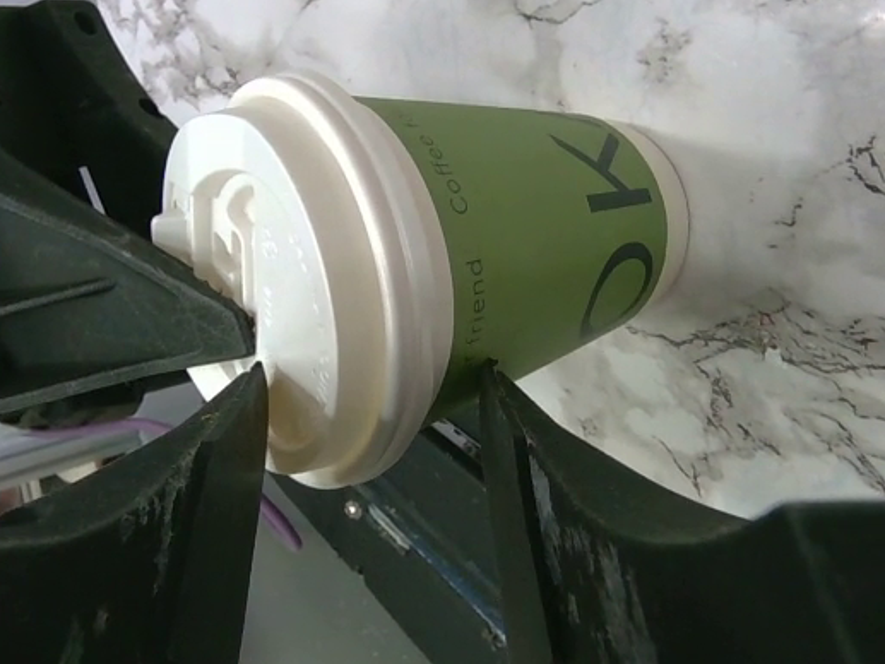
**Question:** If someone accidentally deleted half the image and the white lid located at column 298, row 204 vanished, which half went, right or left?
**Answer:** left

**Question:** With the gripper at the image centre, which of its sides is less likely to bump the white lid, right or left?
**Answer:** right

